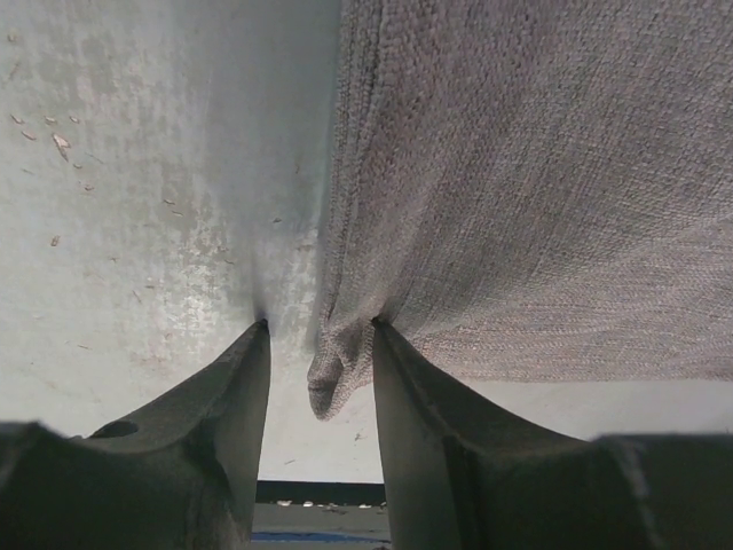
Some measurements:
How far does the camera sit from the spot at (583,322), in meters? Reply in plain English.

Relative to the camera, the spot at (583,322) sits at a depth of 0.154m.

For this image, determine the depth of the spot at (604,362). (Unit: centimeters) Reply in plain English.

The depth of the spot at (604,362) is 17.7cm.

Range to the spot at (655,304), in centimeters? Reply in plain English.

The spot at (655,304) has a depth from the camera of 15.0cm.

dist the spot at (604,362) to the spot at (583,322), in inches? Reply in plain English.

From the spot at (604,362) to the spot at (583,322) it is 1.3in.

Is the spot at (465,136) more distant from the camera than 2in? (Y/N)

Y

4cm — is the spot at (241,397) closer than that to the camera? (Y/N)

N

